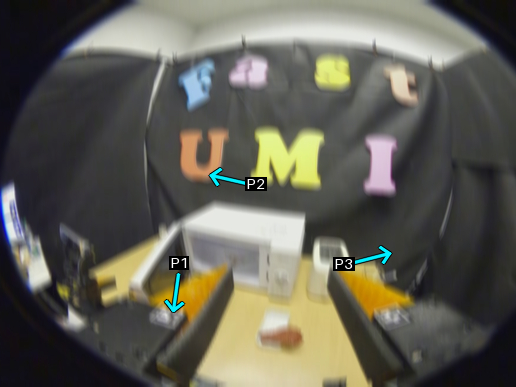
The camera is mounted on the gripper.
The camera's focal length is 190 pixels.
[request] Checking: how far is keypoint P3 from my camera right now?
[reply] 77.5 centimeters
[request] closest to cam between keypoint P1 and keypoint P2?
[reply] keypoint P1
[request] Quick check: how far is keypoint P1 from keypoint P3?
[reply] 106.6 centimeters
